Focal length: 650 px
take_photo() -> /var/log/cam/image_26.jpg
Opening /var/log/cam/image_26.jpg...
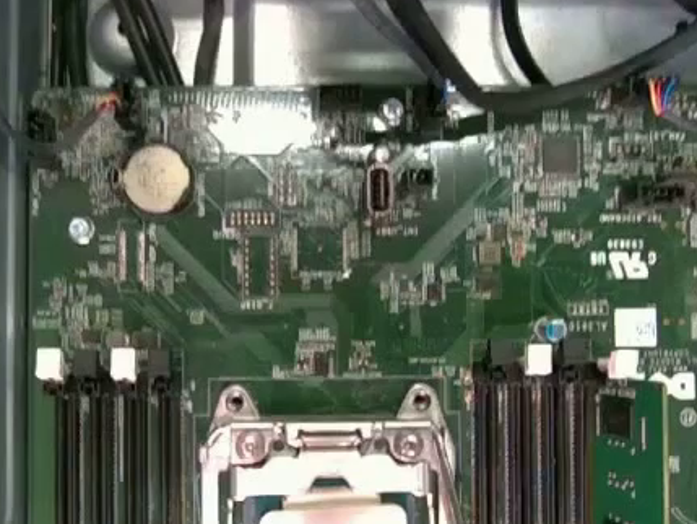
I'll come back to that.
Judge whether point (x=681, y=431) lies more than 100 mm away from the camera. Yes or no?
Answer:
yes
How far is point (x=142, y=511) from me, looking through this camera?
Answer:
182 mm
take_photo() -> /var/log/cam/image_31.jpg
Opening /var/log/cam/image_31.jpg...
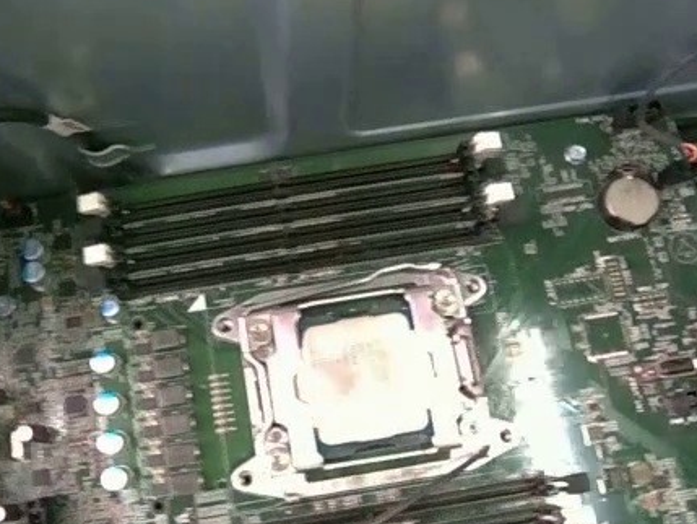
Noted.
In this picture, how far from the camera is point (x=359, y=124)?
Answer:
249 mm
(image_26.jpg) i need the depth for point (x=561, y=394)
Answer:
196 mm
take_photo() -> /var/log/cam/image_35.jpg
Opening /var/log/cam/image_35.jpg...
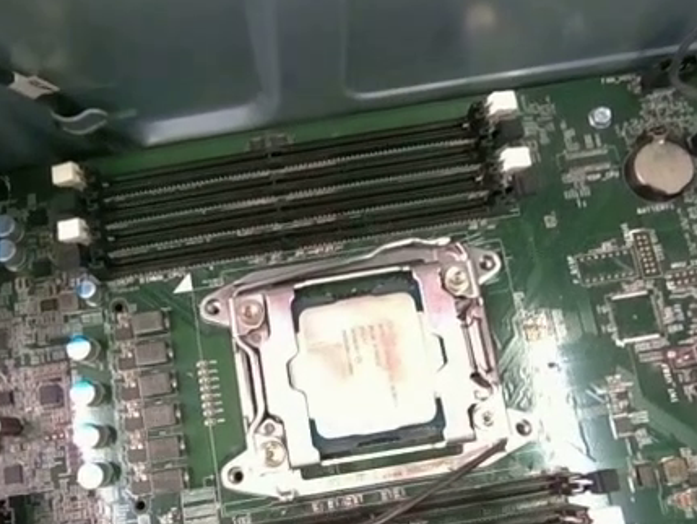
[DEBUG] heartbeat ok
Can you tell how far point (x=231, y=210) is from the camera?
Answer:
222 mm
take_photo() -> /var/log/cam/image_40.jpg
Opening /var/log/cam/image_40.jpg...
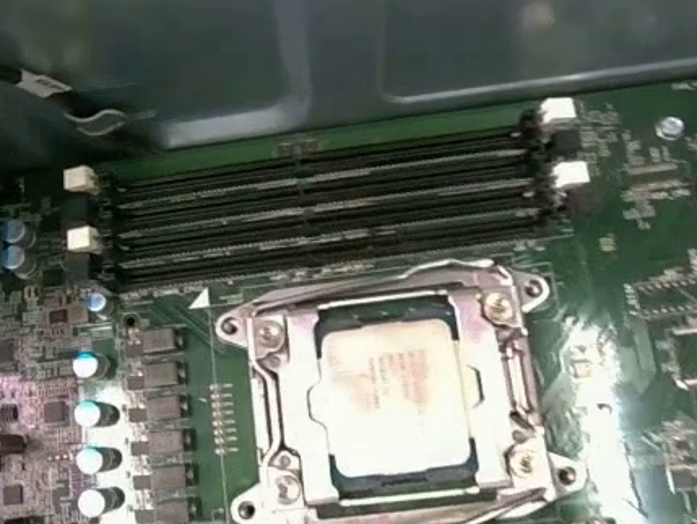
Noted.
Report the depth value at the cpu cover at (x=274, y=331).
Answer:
194 mm
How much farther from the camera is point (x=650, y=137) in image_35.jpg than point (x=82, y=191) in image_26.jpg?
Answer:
40 mm
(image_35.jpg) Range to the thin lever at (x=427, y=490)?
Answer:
201 mm
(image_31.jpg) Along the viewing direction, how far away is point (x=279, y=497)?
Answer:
218 mm
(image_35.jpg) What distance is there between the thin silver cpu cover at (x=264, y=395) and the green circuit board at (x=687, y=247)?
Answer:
153 mm
